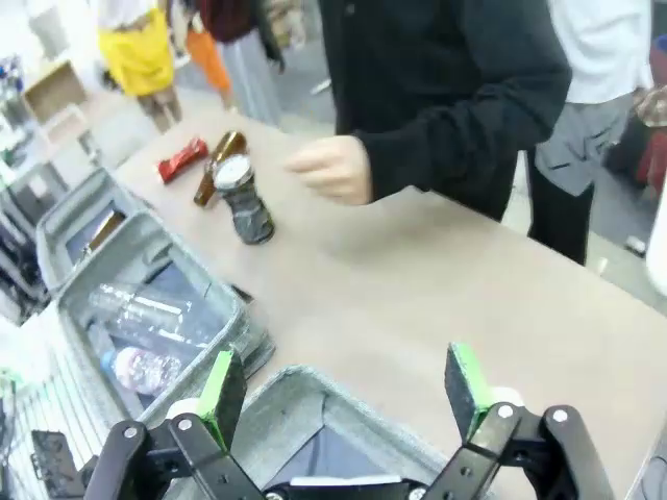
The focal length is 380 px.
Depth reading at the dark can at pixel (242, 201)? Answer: approximately 518 mm
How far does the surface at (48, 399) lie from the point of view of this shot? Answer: approximately 623 mm
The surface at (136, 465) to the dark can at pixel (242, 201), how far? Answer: approximately 465 mm
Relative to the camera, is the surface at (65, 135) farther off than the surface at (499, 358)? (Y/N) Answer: Y
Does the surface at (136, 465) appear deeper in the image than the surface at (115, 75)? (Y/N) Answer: N
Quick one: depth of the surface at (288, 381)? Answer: approximately 352 mm
